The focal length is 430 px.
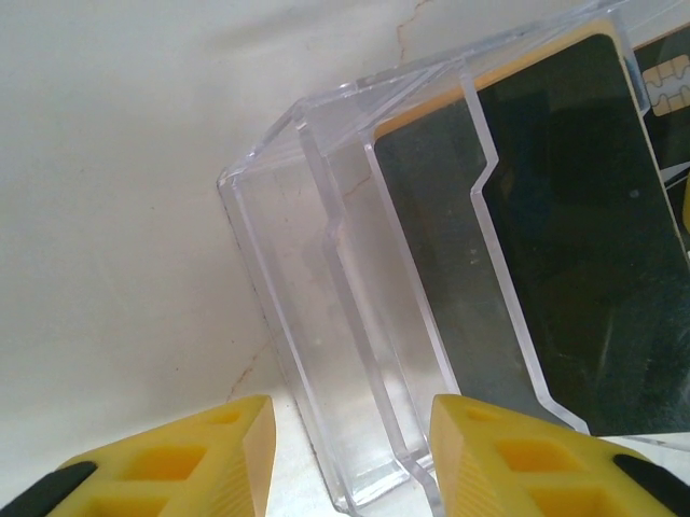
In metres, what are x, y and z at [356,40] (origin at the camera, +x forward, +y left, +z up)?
(0.132, -0.003, 0.068)

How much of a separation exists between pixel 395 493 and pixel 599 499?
85 millimetres

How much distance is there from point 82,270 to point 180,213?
2.9 centimetres

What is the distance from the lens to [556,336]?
9.8cm

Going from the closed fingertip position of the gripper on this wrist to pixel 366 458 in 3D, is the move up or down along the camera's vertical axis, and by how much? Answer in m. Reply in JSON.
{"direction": "down", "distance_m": 0.026}

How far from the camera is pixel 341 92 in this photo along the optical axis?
0.417 ft

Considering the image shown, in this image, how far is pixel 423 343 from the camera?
0.131m

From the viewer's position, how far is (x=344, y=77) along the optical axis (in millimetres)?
131

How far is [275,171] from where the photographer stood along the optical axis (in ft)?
0.409

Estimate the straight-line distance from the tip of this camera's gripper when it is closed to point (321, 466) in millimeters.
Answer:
42

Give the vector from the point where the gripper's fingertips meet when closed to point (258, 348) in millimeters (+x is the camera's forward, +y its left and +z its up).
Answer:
(28, 27, 9)

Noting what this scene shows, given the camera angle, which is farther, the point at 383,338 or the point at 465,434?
the point at 383,338

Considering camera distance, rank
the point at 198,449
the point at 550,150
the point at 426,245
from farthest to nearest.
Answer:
the point at 426,245 → the point at 550,150 → the point at 198,449

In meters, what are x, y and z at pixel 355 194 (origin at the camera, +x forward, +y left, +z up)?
(0.130, -0.003, 0.019)

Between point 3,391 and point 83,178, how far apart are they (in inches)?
2.29

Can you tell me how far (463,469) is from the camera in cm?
7.0

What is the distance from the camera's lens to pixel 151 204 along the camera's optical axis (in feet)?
0.382

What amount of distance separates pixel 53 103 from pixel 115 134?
0.017 meters

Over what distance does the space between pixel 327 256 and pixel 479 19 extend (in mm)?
96

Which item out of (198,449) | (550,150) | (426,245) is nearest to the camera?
(198,449)

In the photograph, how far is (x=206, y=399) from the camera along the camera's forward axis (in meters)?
0.118

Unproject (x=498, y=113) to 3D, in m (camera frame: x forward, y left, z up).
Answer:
(0.097, -0.035, 0.033)

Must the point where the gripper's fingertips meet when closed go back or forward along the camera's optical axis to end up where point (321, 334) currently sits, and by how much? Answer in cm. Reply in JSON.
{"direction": "forward", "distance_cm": 3.2}

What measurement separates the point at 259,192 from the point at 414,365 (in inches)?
2.77

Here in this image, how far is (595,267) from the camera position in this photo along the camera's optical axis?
0.092 meters

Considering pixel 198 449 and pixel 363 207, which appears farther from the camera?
pixel 363 207

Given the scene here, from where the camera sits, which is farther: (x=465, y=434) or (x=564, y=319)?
(x=564, y=319)
